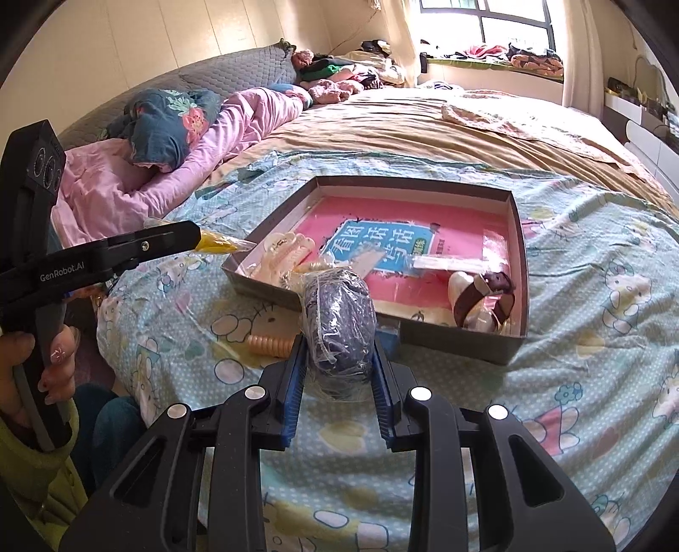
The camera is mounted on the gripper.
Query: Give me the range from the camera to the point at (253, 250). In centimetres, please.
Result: That's 32 cm.
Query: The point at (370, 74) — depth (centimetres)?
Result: About 162 cm from the camera.
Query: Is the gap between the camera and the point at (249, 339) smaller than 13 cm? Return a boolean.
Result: false
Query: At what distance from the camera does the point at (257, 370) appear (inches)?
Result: I'd estimate 8 in.
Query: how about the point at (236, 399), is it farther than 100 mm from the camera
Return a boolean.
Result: false
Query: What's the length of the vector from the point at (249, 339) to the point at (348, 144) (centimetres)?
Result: The distance is about 58 cm.
